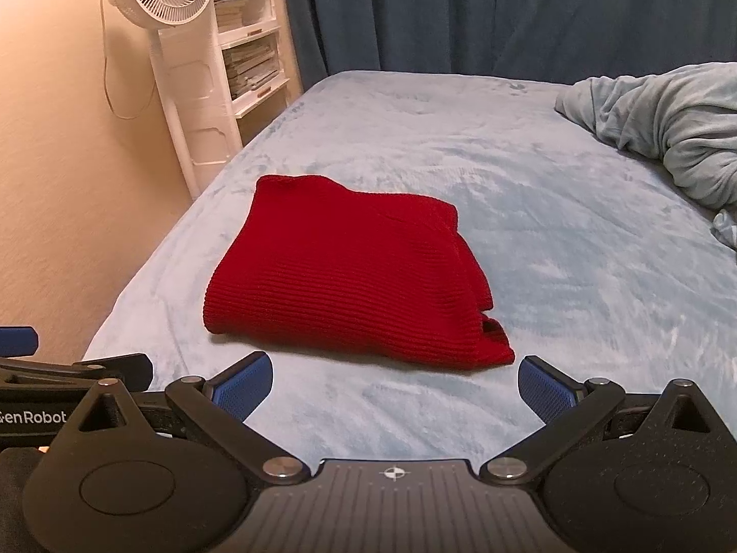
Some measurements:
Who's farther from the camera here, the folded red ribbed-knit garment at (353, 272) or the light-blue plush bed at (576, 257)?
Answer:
The light-blue plush bed is farther.
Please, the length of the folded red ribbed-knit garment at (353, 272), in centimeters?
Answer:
I make the folded red ribbed-knit garment at (353, 272) about 30.3 cm.
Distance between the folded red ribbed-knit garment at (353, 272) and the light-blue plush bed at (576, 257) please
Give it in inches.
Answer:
Estimated: 12.7 in.
